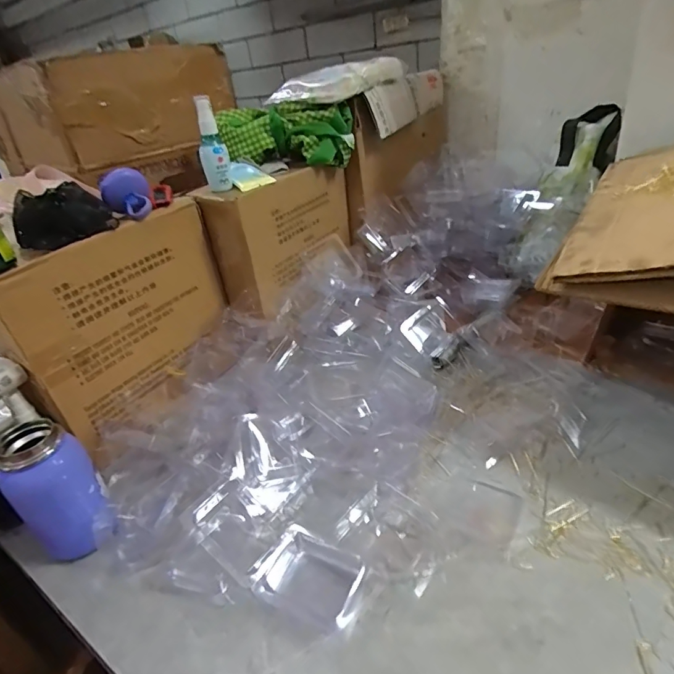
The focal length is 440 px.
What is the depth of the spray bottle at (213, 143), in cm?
60.8
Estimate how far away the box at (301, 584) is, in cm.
39.7
